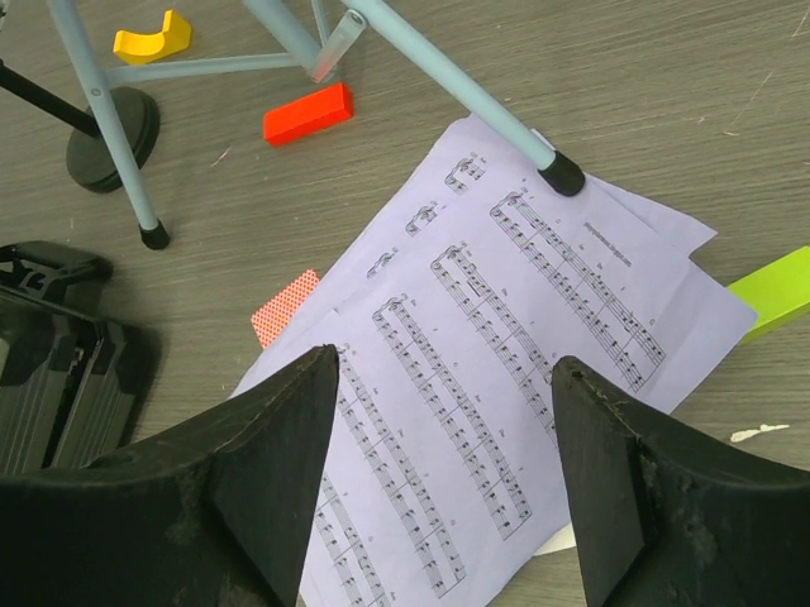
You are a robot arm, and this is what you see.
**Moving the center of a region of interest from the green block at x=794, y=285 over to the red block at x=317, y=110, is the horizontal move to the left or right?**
left

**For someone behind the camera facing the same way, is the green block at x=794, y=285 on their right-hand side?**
yes

